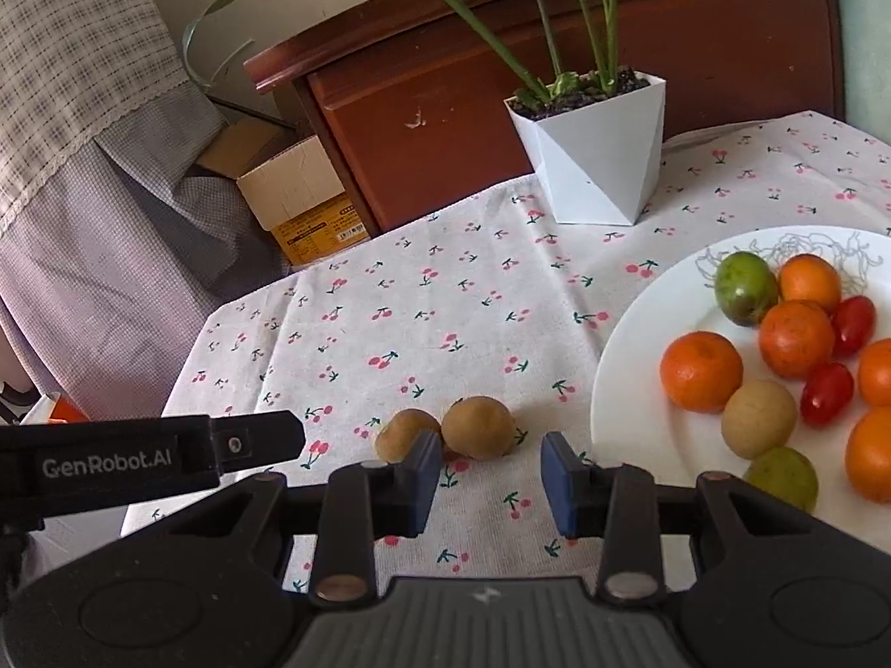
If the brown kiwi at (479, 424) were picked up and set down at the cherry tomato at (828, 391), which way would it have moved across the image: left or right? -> right
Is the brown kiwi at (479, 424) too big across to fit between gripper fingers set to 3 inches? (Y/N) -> N
